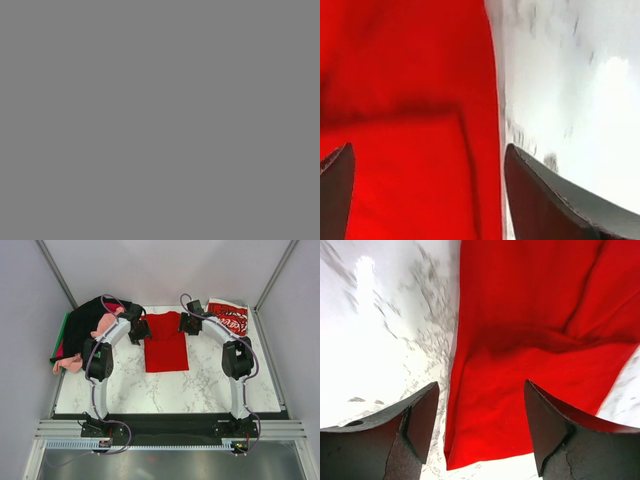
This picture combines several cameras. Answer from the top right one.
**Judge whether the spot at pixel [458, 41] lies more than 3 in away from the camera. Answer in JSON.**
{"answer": true}

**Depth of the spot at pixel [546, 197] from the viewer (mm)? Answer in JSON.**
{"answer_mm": 98}

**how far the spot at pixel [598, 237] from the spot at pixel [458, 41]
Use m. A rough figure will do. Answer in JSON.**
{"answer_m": 0.14}

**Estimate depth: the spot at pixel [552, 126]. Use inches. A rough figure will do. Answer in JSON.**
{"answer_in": 8}

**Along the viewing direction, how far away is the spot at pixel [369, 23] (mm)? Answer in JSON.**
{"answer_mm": 203}

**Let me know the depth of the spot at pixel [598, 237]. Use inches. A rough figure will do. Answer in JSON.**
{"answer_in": 3}

